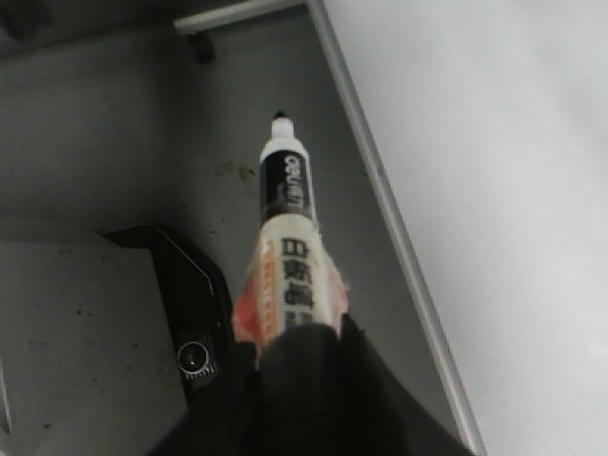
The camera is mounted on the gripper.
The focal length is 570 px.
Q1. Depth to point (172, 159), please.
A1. 47.6 inches.

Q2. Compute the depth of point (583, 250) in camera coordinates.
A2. 12.9 inches.

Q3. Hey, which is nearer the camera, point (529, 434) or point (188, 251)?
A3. Point (529, 434).

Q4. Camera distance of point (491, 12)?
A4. 14.0 inches.

